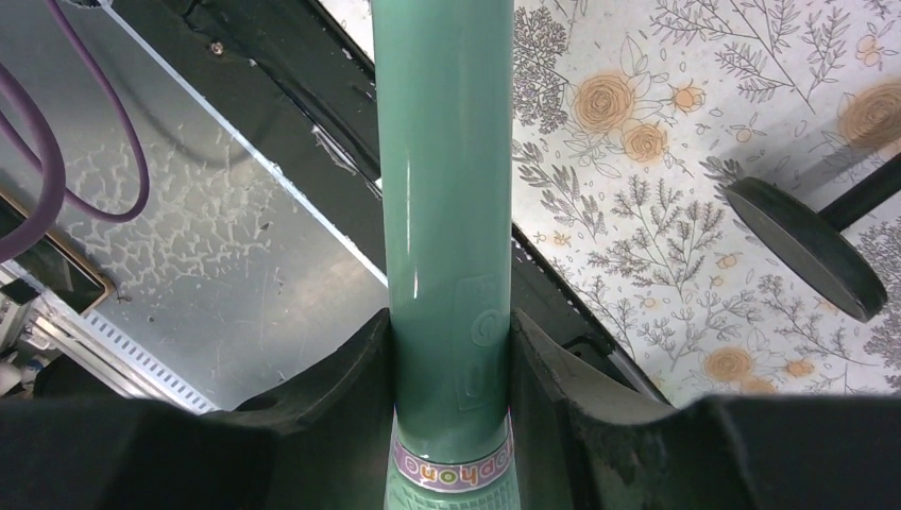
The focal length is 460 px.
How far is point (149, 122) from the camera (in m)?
0.404
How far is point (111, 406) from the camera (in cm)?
3.4
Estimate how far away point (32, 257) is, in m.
0.513
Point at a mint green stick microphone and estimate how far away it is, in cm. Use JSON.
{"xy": [442, 37], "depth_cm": 9.6}
